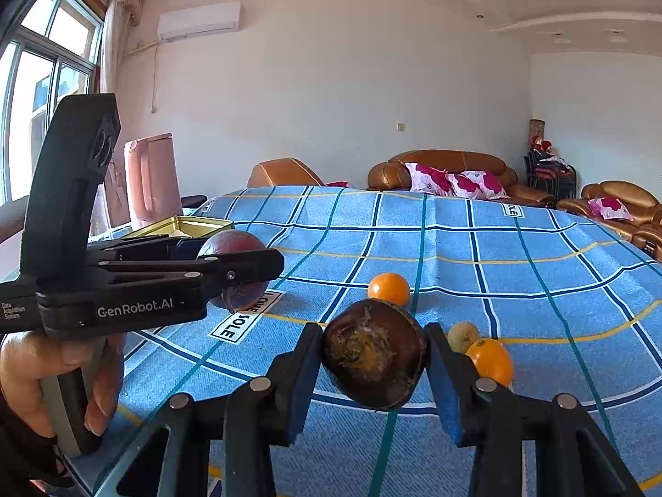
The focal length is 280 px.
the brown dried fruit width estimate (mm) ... 40
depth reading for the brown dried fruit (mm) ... 95
